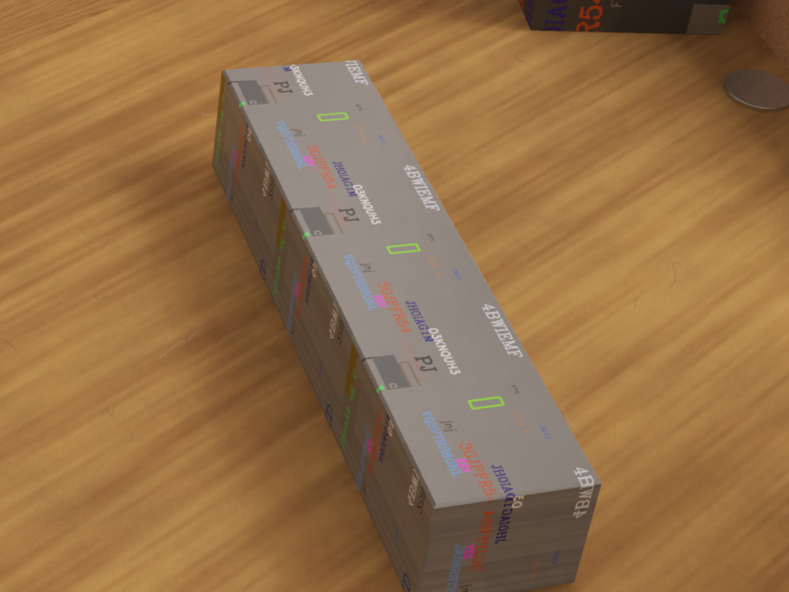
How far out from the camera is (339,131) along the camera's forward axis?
63.7cm

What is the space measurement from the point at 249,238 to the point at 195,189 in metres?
0.03

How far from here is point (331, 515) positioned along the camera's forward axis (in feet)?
1.85

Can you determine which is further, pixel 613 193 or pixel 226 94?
pixel 613 193

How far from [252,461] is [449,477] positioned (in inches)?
2.85

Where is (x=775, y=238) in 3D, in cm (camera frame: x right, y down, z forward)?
(12.5, -1.9, 69.1)

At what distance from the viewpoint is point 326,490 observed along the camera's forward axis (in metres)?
0.57

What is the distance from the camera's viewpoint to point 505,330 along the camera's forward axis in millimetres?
574

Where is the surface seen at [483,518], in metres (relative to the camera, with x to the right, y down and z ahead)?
(0.022, 0.056, 0.526)

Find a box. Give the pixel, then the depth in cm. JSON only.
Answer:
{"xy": [401, 336], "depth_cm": 56.6}

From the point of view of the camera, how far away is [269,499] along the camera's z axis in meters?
0.56

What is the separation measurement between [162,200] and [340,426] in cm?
12.0

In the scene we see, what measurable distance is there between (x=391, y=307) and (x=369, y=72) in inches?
7.08

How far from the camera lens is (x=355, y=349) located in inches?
22.09

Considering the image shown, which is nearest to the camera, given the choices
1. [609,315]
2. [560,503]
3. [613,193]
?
[560,503]

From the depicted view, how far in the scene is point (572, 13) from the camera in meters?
0.77

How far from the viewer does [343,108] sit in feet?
2.12

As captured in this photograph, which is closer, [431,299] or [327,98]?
[431,299]
